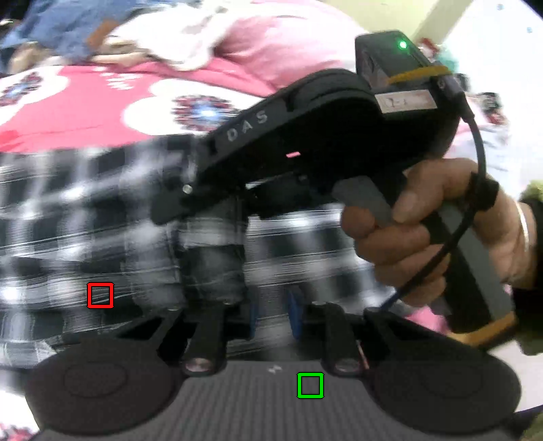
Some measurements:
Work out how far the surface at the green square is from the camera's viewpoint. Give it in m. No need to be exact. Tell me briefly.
0.05 meters from the camera.
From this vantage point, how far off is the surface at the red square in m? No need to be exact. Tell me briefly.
Roughly 0.17 meters.
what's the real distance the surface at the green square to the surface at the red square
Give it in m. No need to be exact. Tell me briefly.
About 0.19 meters, straight-line.
